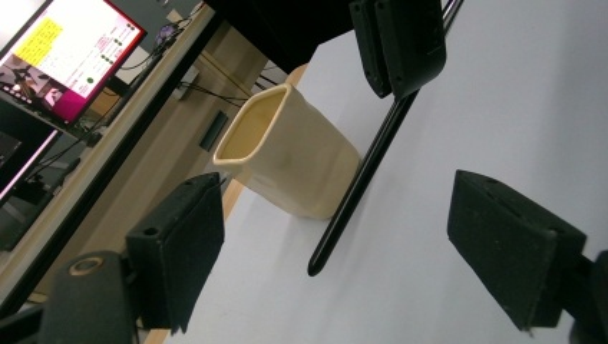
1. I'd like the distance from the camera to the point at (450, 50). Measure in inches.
12.3
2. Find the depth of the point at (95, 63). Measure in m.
1.478
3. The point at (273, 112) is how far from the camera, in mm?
305
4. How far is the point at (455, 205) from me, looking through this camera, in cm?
9.4
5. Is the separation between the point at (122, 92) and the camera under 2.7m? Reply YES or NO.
YES
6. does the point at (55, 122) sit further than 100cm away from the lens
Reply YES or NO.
YES
